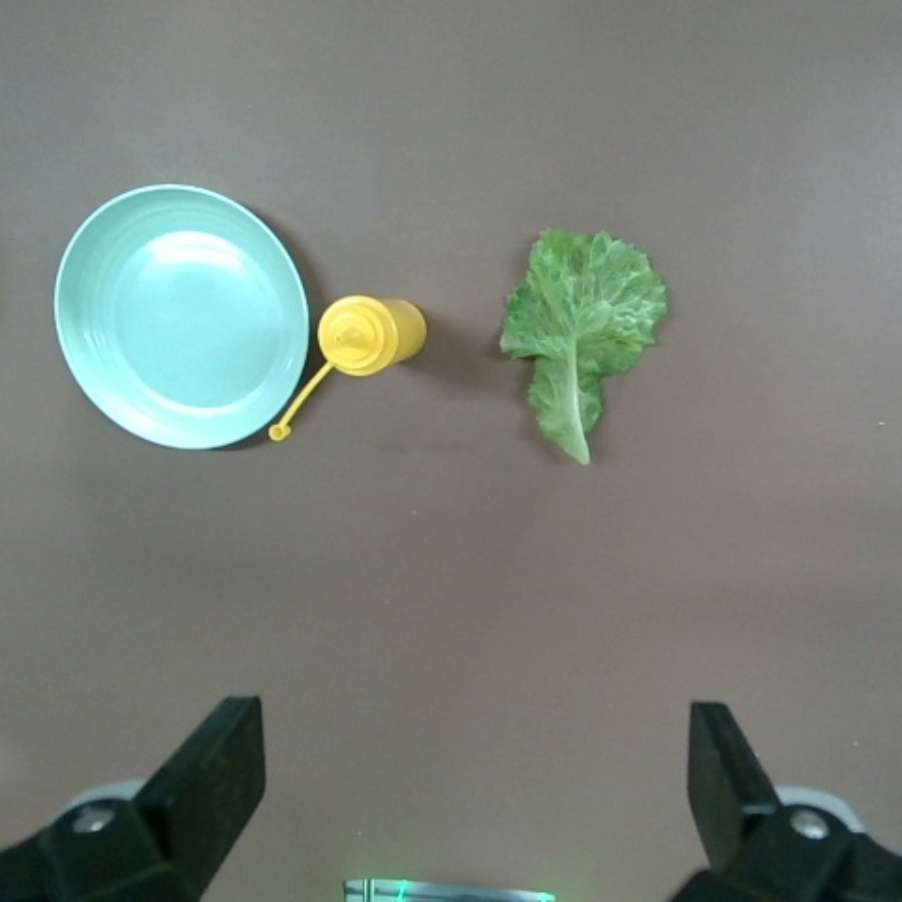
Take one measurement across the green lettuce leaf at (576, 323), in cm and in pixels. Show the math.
Real size: about 14.0 cm
Edge pixels: (532, 406), (621, 242)
Size in pixels = sqrt((621 - 532)^2 + (406 - 242)^2) = 187 px
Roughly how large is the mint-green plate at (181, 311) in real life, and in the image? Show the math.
Real size: about 19.9 cm
Edge pixels: (121, 196), (241, 436)
Size in pixels = sqrt((241 - 121)^2 + (436 - 196)^2) = 268 px
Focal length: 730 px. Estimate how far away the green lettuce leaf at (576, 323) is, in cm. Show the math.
Depth = focal length * real size / size in pixels = 730 * 14.0 / 187 = 54.7 cm
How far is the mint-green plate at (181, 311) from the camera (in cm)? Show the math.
Depth = focal length * real size / size in pixels = 730 * 19.9 / 268 = 54.2 cm
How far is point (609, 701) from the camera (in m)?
0.630
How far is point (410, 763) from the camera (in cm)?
65.0
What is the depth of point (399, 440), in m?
0.592
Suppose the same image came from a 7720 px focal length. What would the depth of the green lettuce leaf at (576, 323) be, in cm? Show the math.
Depth = focal length * real size / size in pixels = 7720 * 14.0 / 187 = 578.0 cm
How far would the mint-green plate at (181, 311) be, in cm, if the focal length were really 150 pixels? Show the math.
Depth = focal length * real size / size in pixels = 150 * 19.9 / 268 = 11.1 cm
